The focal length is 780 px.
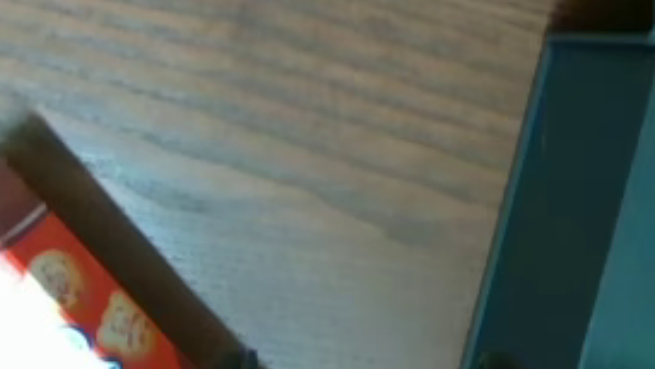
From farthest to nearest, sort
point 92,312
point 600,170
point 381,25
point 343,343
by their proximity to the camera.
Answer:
1. point 343,343
2. point 381,25
3. point 92,312
4. point 600,170

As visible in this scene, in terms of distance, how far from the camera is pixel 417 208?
0.966 feet

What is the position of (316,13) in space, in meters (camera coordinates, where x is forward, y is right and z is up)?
(0.277, -0.004, 0.061)

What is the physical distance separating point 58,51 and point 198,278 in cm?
9.5

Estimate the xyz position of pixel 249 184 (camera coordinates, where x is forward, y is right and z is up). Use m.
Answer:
(0.287, -0.028, 0.000)

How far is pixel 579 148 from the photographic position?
0.814 feet

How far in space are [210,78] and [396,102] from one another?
0.067 m

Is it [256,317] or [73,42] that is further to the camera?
[256,317]

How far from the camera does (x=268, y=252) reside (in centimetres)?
29.3

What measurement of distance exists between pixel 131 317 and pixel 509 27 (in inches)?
6.58

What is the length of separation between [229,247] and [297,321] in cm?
3.8

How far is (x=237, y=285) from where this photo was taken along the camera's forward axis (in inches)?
11.60

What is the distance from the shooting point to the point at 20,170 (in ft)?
0.916

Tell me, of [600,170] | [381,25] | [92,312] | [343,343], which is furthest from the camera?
[343,343]

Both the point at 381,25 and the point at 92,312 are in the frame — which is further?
the point at 381,25

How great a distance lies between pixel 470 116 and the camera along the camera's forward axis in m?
0.289

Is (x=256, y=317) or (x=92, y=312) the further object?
(x=256, y=317)

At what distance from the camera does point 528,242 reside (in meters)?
0.274

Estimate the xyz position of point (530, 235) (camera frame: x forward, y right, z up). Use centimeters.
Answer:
(27.3, 7.1, -1.7)

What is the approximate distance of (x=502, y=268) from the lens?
0.292 metres

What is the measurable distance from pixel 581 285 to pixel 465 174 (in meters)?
0.074

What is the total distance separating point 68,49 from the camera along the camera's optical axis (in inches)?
10.71

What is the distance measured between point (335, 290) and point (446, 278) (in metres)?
0.042
